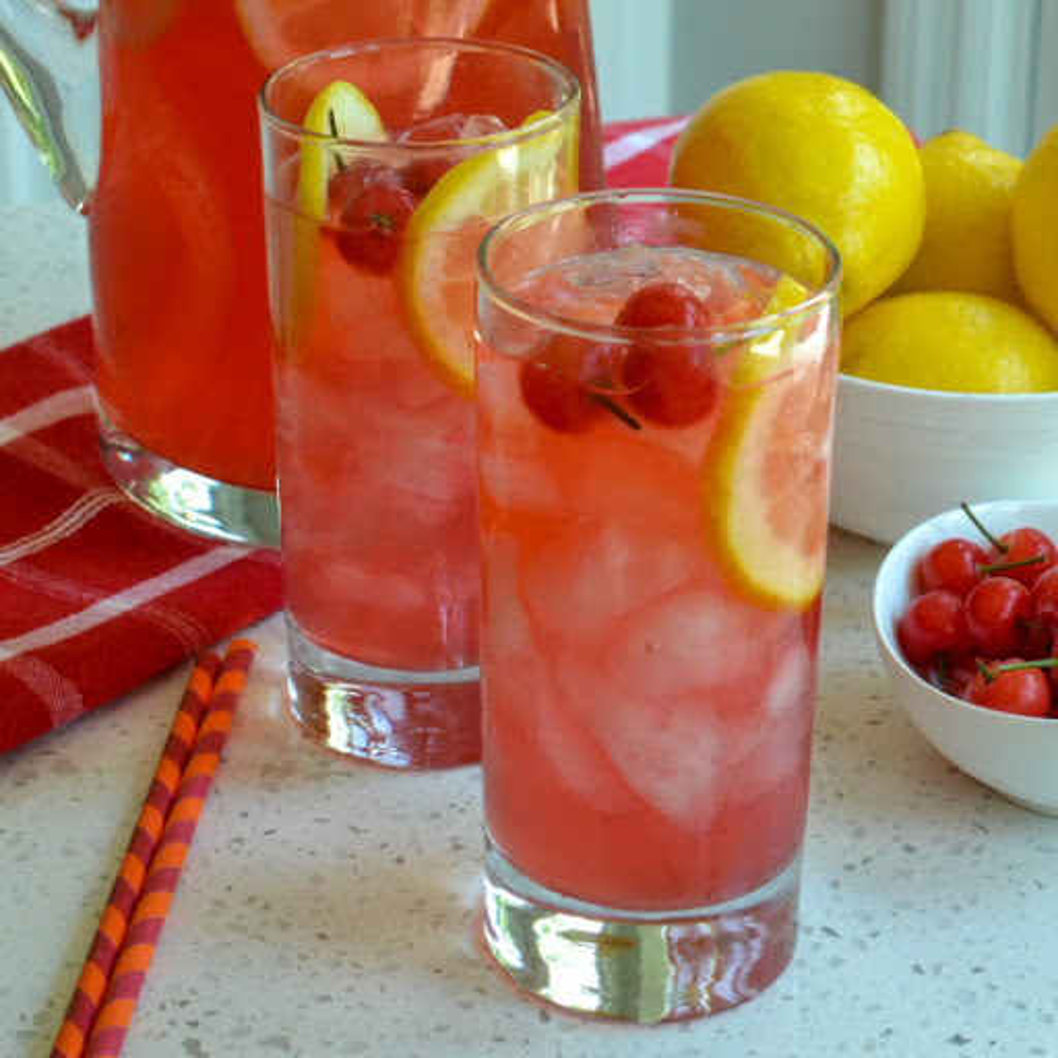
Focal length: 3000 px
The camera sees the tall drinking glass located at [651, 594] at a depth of 57.8 cm.
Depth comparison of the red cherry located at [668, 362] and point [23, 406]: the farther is point [23, 406].
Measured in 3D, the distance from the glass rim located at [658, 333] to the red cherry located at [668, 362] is 0.6 cm.
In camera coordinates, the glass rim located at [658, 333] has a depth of 55.6 cm.
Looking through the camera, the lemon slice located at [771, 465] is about 57.5 cm away.
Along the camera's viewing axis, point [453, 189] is 63.4 cm out.
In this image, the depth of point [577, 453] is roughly 57.3 cm.
